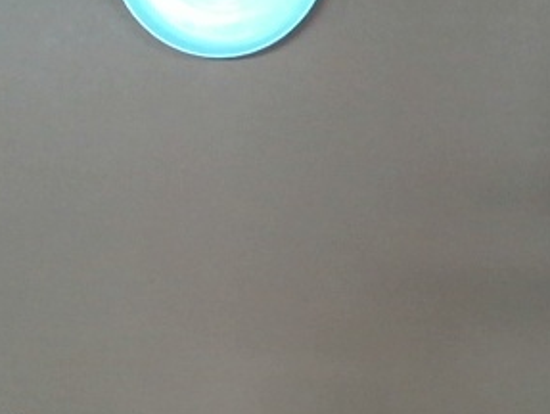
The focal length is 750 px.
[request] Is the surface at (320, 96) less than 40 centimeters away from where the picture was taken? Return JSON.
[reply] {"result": false}
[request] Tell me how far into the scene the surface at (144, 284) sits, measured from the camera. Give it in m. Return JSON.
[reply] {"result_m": 0.679}
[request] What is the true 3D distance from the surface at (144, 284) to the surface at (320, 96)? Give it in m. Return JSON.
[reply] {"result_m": 0.232}
